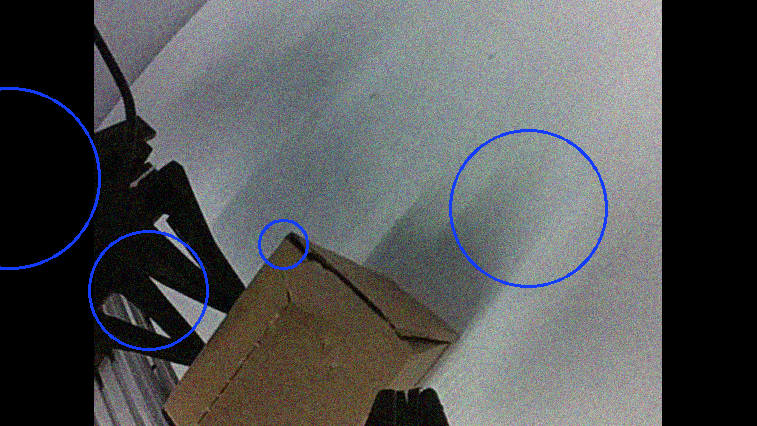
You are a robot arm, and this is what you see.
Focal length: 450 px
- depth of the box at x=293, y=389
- about 16.6 cm
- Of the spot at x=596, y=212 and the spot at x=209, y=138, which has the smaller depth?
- the spot at x=596, y=212
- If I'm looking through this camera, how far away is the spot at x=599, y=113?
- about 24.5 cm
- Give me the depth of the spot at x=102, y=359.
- about 33.9 cm
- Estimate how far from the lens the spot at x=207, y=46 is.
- about 42.6 cm
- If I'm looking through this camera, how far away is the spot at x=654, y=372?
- about 19.3 cm
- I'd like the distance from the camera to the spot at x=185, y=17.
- about 47.7 cm
